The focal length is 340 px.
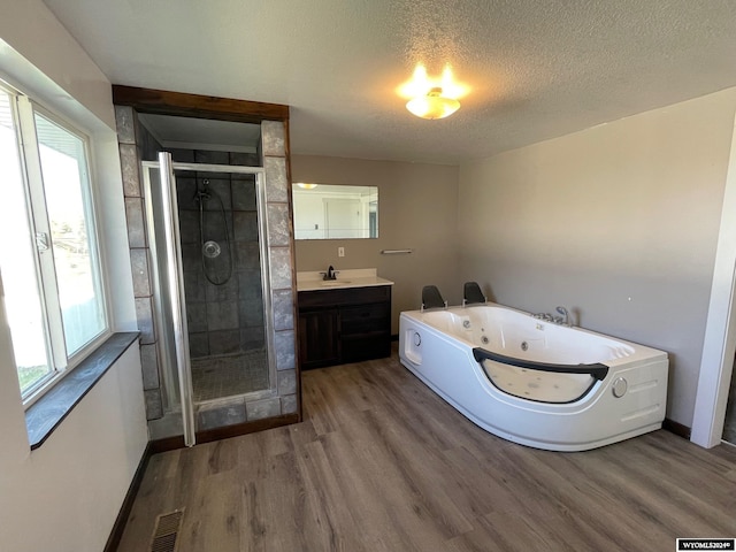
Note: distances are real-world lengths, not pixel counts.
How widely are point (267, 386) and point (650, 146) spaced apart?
321 centimetres

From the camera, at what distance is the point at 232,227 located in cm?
325

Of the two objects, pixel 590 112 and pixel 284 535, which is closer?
pixel 284 535

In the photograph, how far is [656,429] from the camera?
93.0 inches

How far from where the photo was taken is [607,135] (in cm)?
260

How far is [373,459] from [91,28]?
254 centimetres

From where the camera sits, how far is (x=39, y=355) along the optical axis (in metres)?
1.35

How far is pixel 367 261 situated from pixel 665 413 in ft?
9.58

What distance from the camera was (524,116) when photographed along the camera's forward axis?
8.05ft

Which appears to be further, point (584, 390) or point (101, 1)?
point (584, 390)

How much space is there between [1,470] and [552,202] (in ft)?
12.0

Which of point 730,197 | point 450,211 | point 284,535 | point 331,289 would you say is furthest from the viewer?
point 450,211

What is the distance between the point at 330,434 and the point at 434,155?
9.80 feet

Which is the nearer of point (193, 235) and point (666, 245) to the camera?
point (666, 245)

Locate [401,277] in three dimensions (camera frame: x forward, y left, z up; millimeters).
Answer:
(4270, -426, -22)

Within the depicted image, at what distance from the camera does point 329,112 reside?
2344 mm

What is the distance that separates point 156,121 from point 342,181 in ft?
6.21

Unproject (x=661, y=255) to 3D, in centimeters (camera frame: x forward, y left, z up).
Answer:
(232, -200, 14)

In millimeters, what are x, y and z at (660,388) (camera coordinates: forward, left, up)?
(2281, -1963, -752)

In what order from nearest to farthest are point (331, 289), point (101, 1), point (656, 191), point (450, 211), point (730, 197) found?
point (101, 1) → point (730, 197) → point (656, 191) → point (331, 289) → point (450, 211)

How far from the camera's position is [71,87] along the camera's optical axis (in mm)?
1419

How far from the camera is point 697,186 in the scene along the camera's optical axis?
6.97ft

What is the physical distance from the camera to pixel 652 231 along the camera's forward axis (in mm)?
2369
